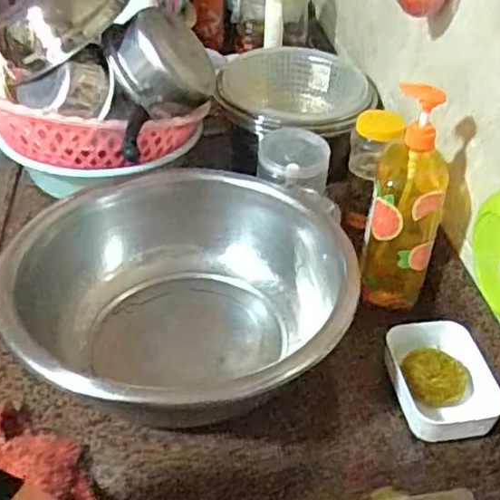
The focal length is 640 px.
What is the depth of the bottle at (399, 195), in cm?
81.2
